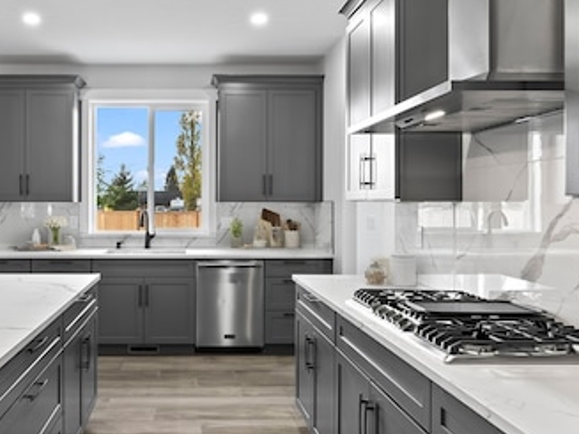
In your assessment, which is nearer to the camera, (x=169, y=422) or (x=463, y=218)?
(x=463, y=218)

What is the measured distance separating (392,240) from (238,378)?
5.50 feet

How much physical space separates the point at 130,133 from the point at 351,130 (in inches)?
136

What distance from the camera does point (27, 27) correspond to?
460 centimetres

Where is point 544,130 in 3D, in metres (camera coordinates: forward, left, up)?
(2.45, -0.92, 0.32)

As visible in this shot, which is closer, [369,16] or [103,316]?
[369,16]

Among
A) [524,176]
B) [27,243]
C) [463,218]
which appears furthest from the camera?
[27,243]

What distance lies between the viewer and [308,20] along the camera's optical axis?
478 centimetres

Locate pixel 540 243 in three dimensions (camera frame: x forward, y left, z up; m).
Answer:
(2.44, -0.91, -0.10)

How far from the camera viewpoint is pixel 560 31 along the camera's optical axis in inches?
79.7

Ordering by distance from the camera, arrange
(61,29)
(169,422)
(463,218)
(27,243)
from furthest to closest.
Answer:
1. (27,243)
2. (61,29)
3. (169,422)
4. (463,218)

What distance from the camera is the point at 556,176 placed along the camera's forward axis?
234cm

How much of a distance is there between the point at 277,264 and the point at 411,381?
3673 mm

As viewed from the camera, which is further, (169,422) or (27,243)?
(27,243)

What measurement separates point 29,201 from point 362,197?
11.3 ft

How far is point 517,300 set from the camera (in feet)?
8.43

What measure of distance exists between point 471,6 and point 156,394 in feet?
10.8

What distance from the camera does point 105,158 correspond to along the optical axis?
599 cm

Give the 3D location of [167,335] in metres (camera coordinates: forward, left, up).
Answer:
(5.40, 1.12, -1.08)

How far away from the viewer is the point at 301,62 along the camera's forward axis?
6.10 meters

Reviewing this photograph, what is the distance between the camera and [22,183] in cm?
543

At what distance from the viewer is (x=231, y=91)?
5.77 meters

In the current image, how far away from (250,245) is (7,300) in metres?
3.62
